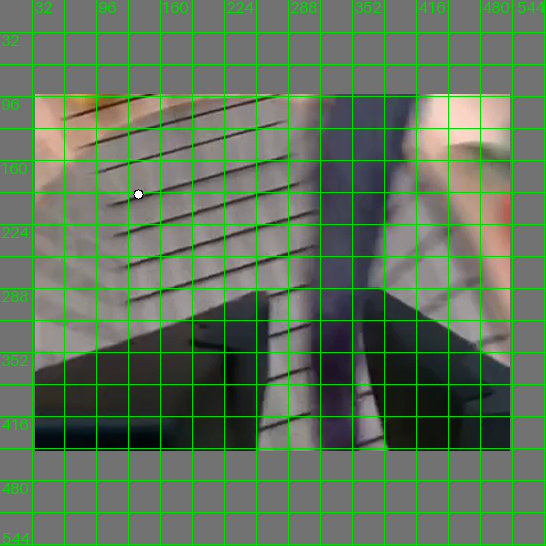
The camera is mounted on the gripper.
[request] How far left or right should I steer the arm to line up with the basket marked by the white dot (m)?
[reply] Close to 0.114 m to the left.
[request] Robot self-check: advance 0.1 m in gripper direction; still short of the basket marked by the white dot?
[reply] Yes
